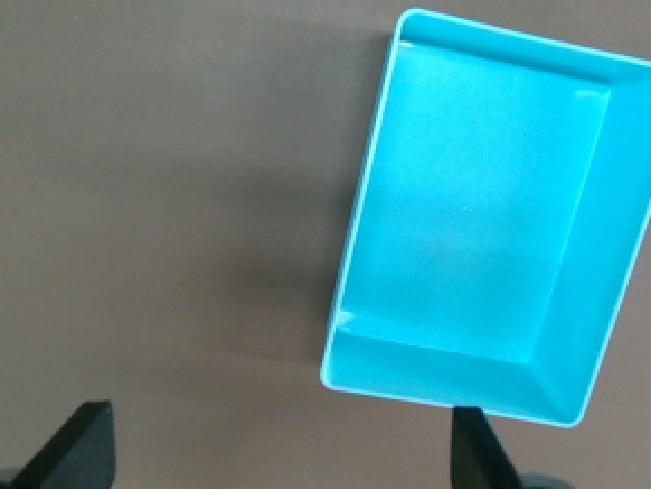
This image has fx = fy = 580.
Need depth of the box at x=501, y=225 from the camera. 0.569 meters
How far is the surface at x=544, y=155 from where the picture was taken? 0.552 meters
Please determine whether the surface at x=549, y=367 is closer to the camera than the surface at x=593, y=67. no
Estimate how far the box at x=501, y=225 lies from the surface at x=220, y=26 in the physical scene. 0.329 meters
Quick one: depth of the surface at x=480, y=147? 0.548 meters
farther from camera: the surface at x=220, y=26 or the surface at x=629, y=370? the surface at x=629, y=370
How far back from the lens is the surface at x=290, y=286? 0.582 meters
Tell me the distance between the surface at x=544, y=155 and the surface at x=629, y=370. 0.258 meters
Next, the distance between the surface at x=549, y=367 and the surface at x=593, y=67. 0.291 meters
